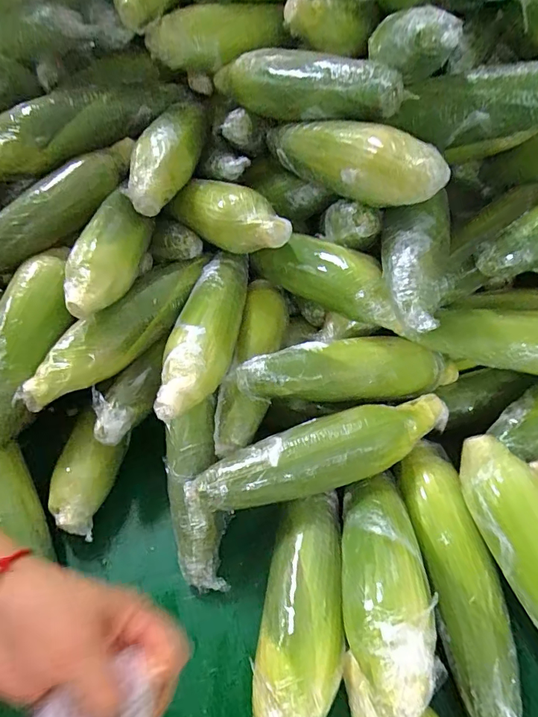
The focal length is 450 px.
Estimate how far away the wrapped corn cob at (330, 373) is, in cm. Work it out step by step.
Edges: (235, 377), (449, 371)
Physical span ≈ 20.9 cm
Span in pixels = √((449 − 235)² + (377 − 371)²) = 214 px
Distance from the camera = focal length × physical span / span in pixels = 450 × 20.9 / 214 = 43.9 cm
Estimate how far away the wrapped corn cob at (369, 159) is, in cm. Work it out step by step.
Edges: (269, 130), (444, 187)
Physical span ≈ 17.4 cm
Span in pixels = √((444 − 269)² + (187 − 130)²) = 184 px
Distance from the camera = focal length × physical span / span in pixels = 450 × 17.4 / 184 = 42.6 cm
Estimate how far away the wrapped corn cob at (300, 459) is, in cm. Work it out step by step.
Edges: (189, 500), (447, 413)
Physical span ≈ 24.9 cm
Span in pixels = √((447 − 189)² + (500 − 413)²) = 272 px
Distance from the camera = focal length × physical span / span in pixels = 450 × 24.9 / 272 = 41.2 cm
